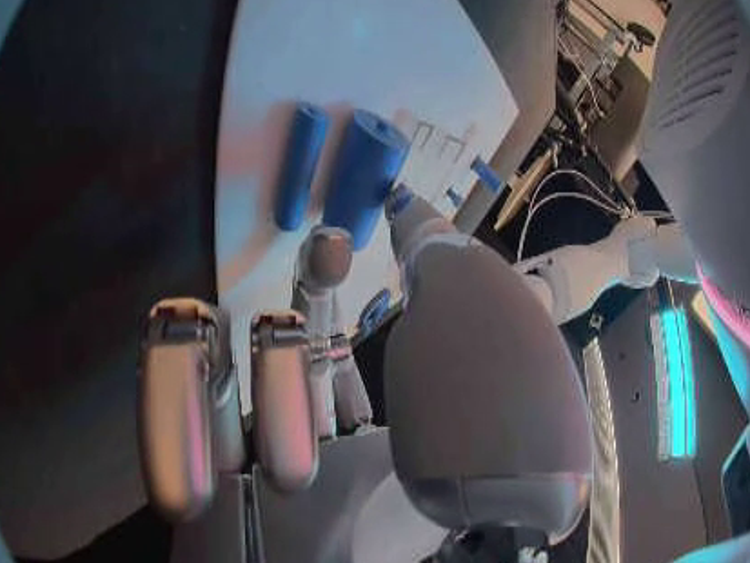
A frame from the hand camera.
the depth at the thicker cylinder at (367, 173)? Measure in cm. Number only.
11.4

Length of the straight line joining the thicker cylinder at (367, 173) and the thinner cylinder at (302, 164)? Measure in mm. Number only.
33

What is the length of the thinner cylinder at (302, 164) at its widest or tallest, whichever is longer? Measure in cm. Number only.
5.0

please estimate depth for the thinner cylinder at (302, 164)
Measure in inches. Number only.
3.8

